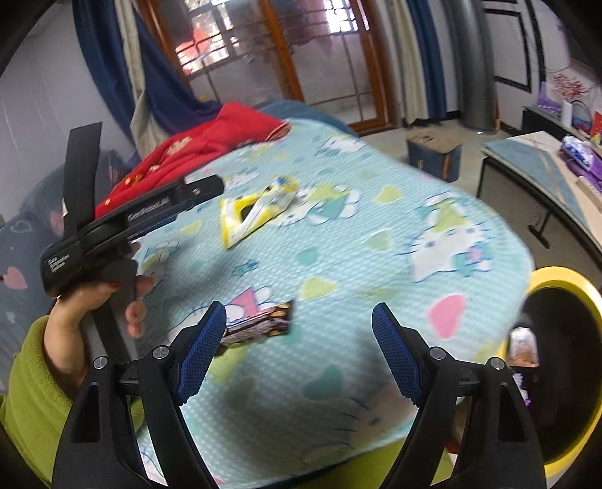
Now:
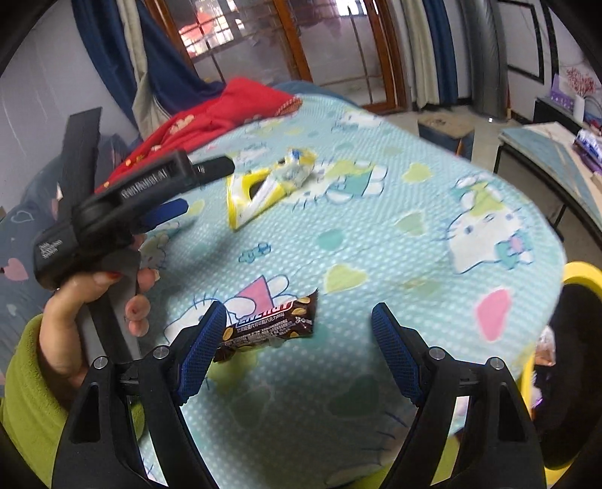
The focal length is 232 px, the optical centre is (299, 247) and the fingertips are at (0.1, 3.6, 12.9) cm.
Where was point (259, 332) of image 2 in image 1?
[247, 331]
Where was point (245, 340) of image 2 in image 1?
[235, 338]
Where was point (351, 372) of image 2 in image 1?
[321, 363]
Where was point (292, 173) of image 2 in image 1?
[277, 199]
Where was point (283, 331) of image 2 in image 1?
[266, 329]
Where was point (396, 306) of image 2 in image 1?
[358, 309]
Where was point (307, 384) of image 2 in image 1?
[285, 373]
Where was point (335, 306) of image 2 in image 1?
[308, 310]
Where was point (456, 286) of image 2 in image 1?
[412, 293]
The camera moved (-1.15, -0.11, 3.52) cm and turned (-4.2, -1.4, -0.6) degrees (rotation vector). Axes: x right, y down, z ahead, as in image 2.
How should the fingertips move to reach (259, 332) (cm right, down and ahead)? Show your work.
Same point in image 1: (247, 331)
Lens distortion: too large to triangulate
Estimated depth ~ 13.3 cm
Right of the camera ~ -2.4 cm
Down from the camera ~ 5.2 cm
From the fingertips = (right, down, depth) - fingertips = (-2.4, 5.2, 13.3) - (0.1, 3.6, 12.9) = (-2.5, 1.6, 0.4) cm
Would closing now pinch that exact spot? maybe
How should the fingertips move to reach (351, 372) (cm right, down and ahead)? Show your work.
Same point in image 1: (321, 363)
Lens distortion: too large to triangulate
Estimated depth ~ 11.2 cm
Right of the camera ~ 2.9 cm
Down from the camera ~ 7.0 cm
From the fingertips = (right, down, depth) - fingertips = (2.9, 7.0, 11.2) - (0.1, 3.6, 12.9) = (2.8, 3.4, -1.7) cm
Would closing now pinch that exact spot? no
